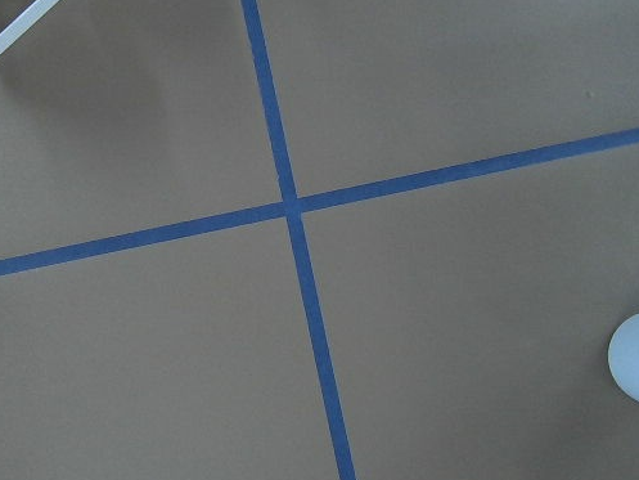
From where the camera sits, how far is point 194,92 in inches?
15.51

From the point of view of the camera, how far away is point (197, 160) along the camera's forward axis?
0.39 metres

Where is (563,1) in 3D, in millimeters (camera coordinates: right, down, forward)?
(160, -156, 407)

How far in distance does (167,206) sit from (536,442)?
27.9cm

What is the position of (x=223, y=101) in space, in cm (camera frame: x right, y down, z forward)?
(-6.3, -9.1, 39.4)

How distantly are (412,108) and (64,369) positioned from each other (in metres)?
0.28

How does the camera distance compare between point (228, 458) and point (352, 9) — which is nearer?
point (228, 458)

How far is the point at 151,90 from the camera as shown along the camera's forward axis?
1.289 feet

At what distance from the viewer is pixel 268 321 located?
0.38m

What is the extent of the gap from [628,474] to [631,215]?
16.4 cm

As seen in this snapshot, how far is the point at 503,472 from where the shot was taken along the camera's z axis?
37.6cm

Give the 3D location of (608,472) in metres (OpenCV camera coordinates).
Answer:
(0.182, 0.147, 0.378)

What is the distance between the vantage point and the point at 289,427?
0.38 m

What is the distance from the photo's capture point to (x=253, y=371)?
377 millimetres

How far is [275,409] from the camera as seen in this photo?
1.232 ft

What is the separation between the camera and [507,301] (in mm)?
387

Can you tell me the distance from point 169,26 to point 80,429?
0.27m

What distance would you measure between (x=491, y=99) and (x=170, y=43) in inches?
8.42

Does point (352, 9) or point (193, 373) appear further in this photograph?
point (352, 9)

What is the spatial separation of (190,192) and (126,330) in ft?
0.32

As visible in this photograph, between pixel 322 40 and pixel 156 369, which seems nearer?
pixel 156 369
